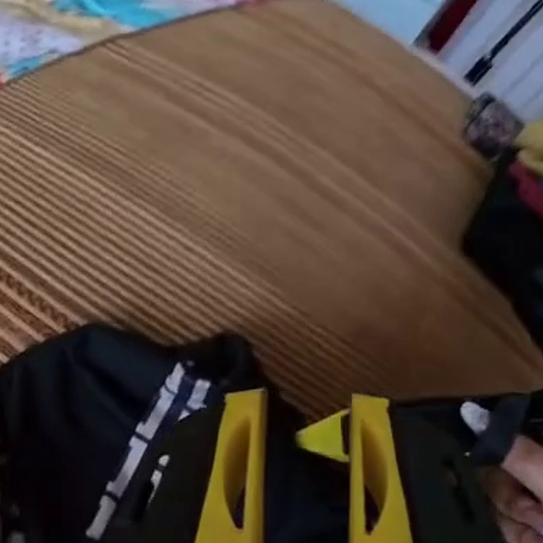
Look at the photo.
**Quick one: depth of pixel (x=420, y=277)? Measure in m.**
About 0.364 m.

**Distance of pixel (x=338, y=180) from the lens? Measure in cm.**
About 40.1 cm.

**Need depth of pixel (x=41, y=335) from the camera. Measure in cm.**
It's 21.5 cm away.

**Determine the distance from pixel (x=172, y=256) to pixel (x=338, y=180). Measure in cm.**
Around 19.8 cm, point to point.

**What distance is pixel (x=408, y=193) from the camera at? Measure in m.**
The camera is 0.440 m from pixel (x=408, y=193).

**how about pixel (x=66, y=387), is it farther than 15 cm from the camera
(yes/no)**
yes

